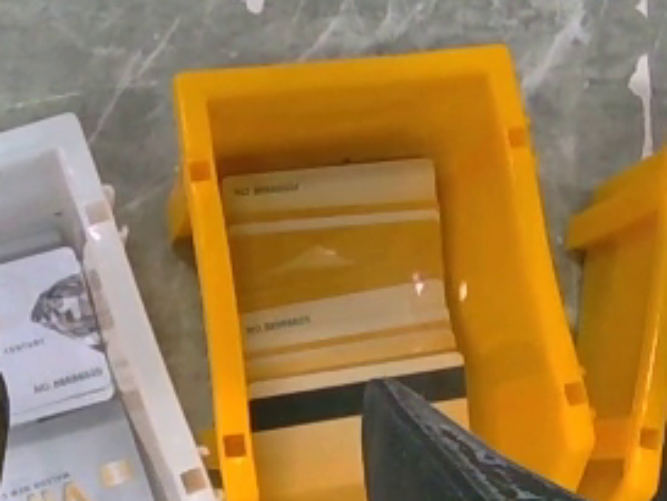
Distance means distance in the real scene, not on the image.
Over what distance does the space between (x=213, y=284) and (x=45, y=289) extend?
2.95 inches

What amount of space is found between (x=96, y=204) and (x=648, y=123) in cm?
26.4

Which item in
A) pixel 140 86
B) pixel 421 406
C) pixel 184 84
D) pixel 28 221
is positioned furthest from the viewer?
pixel 140 86

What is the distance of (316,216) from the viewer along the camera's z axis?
0.373 m

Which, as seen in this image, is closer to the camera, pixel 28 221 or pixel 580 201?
pixel 28 221

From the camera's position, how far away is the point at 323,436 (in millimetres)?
359

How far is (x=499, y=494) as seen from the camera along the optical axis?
0.097m

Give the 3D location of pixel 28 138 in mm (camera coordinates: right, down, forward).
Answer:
(-97, -36, 296)

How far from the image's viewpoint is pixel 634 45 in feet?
1.495

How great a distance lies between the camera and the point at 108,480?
0.345m

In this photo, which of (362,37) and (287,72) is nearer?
(287,72)

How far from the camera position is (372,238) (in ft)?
1.241

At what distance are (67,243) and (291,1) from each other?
149 millimetres

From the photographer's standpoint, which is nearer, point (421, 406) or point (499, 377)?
point (421, 406)

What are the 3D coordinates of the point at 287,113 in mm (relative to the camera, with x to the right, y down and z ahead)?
(-17, -48, 339)

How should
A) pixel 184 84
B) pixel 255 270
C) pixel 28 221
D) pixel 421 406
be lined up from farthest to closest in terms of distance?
pixel 255 270, pixel 28 221, pixel 184 84, pixel 421 406

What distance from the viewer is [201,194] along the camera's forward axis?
306 millimetres

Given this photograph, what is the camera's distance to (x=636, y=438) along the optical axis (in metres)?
0.325

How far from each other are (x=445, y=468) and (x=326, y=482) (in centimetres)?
26.2

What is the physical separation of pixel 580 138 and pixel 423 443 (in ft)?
1.135

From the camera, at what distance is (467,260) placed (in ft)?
1.213

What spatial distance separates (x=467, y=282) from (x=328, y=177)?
6.6 cm

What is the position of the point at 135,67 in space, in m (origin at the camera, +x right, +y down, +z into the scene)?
(-0.083, -0.076, 0.394)
